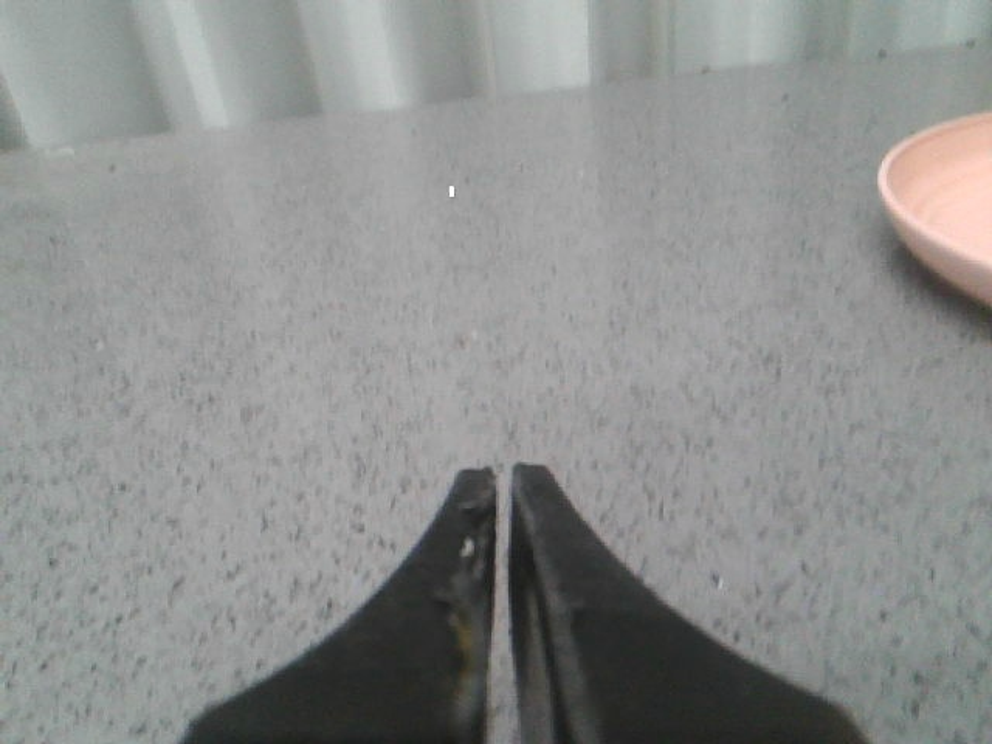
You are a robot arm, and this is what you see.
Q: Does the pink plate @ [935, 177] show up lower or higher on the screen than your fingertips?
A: Higher
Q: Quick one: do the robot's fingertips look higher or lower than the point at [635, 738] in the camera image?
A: Higher
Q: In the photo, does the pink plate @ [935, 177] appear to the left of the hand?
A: Nope
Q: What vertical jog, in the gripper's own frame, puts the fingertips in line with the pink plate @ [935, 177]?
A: Up 0.9 in
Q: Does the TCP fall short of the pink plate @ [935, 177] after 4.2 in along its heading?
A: Yep
